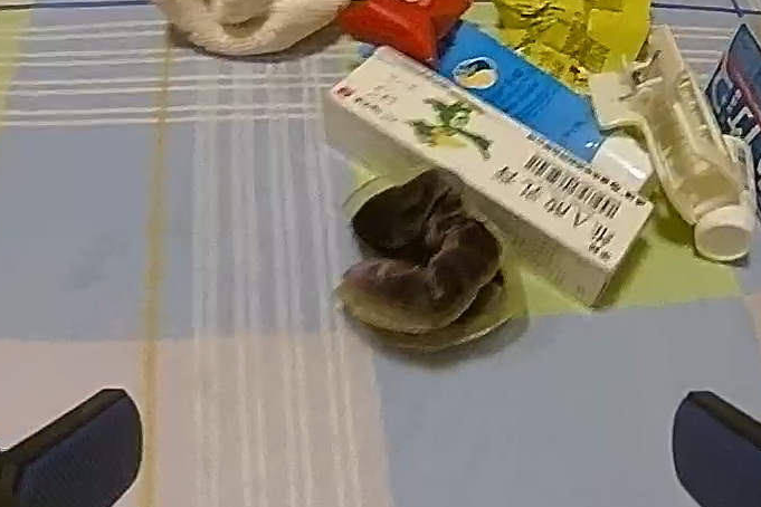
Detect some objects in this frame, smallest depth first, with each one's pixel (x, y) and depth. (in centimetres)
- dark brown scrunchie: [429, 261]; 25.8 cm
- white ointment box: [569, 222]; 28.8 cm
- white squeeze tube: [702, 172]; 29.5 cm
- blue and white package: [471, 58]; 35.9 cm

